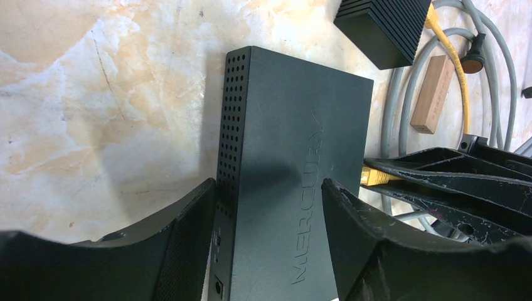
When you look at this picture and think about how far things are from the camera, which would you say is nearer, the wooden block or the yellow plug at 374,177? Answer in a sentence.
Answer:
Between the wooden block and the yellow plug at 374,177, the one that comes first in depth is the yellow plug.
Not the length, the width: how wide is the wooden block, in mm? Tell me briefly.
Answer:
The breadth of the wooden block is about 26 mm.
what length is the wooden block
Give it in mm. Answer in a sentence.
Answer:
From one end to the other, the wooden block is roughly 79 mm.
